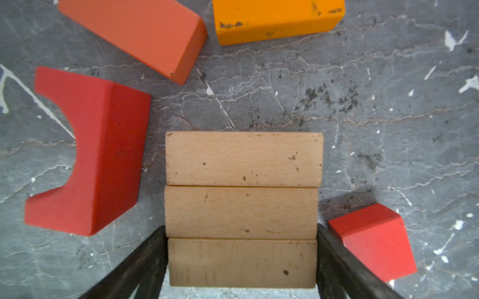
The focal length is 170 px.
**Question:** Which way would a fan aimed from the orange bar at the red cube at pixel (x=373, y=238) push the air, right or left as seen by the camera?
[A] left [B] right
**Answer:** B

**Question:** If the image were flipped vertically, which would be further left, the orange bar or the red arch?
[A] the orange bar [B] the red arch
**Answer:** B

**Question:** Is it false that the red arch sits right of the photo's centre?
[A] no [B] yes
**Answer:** B

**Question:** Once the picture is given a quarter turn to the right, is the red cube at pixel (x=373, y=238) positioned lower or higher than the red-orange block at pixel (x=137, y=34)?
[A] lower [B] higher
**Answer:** A

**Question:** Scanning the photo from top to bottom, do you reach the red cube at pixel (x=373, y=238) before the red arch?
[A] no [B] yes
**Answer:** A

